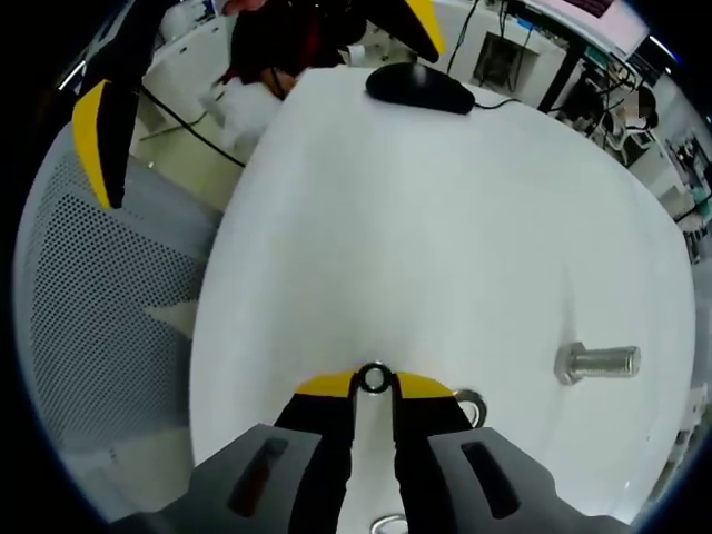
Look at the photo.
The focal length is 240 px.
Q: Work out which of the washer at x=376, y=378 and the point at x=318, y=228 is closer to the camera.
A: the washer at x=376, y=378
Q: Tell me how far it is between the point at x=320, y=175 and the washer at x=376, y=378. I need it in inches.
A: 5.5 inches
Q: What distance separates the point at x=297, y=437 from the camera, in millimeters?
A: 59 millimeters
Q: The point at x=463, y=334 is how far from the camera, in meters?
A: 0.126 meters
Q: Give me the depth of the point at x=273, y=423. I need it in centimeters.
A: 11.1 centimeters
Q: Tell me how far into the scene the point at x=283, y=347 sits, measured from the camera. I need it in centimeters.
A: 12.5 centimeters
